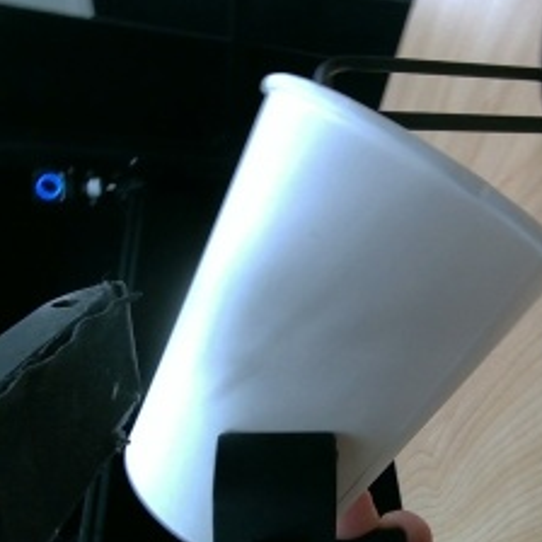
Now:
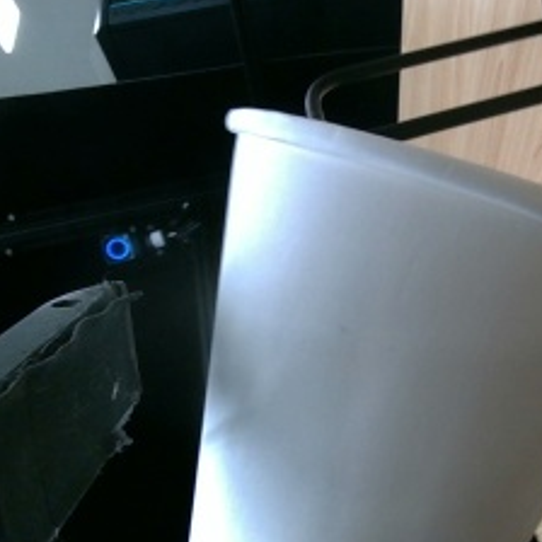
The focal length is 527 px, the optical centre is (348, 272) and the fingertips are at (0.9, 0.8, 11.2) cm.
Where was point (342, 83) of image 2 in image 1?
[355, 66]
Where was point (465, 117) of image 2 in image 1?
[449, 125]
